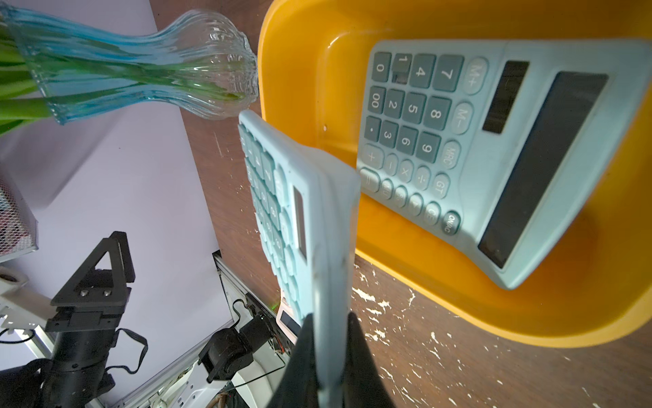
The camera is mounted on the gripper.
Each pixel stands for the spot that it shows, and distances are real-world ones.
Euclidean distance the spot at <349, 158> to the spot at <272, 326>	47.3 cm.
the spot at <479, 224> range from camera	14.3 cm.
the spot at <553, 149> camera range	10.4 cm.
